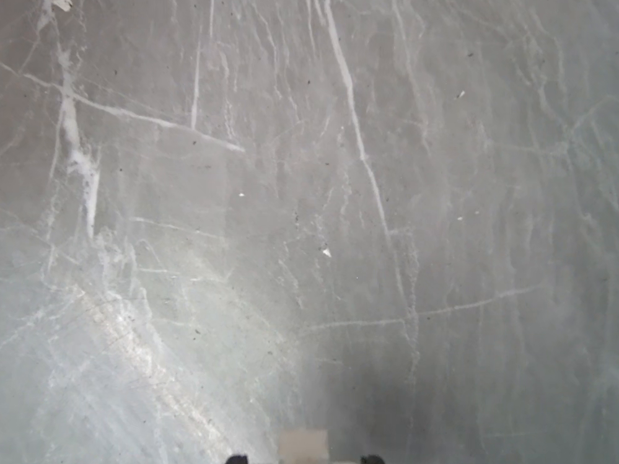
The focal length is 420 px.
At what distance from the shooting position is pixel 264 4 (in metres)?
0.156

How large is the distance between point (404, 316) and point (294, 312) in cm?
3.8

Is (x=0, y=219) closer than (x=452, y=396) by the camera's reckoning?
No

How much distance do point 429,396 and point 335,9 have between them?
0.132 metres

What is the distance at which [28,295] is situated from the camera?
0.506 feet

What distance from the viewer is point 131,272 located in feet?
0.497

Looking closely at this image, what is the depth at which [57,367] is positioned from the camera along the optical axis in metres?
0.151

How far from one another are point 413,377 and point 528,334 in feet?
0.131

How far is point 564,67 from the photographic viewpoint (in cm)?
14.4

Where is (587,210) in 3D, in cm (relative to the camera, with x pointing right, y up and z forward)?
(9.3, 0.7, 13.9)

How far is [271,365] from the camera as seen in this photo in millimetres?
144

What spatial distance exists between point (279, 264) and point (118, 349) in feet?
0.212

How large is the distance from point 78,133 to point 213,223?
0.062 metres

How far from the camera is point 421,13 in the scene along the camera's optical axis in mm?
150

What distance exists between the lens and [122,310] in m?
0.150

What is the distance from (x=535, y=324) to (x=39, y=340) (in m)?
0.174

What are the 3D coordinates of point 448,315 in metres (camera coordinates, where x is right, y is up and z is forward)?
(0.047, -0.026, 0.140)

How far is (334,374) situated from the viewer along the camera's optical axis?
0.142m

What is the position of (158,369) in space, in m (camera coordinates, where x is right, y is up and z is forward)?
(-0.053, -0.046, 0.147)
